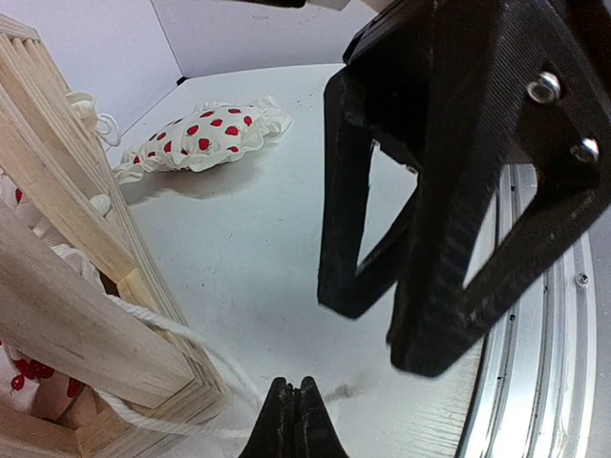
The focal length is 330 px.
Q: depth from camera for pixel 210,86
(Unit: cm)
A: Approximately 66.6 centimeters.
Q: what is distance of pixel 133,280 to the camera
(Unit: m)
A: Approximately 0.155 meters.
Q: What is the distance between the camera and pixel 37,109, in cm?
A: Approximately 14.9 centimeters.
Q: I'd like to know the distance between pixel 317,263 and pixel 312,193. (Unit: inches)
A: Approximately 3.6 inches.
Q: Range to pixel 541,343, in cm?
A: Approximately 17.6 centimeters.
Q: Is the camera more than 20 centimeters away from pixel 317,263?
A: Yes.
